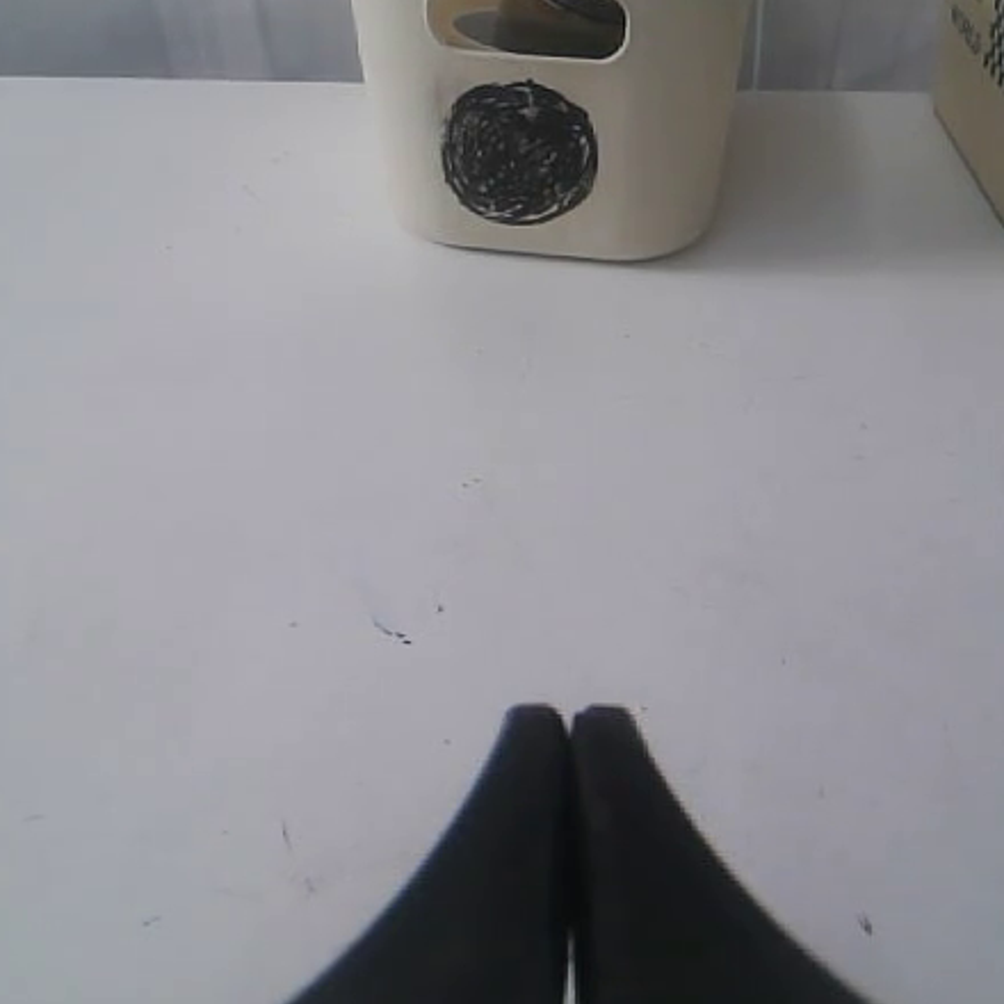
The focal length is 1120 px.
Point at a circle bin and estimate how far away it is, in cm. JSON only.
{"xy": [560, 151], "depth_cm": 46.1}
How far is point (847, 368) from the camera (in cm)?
44.7
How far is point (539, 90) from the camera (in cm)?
44.3
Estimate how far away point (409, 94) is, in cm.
45.3
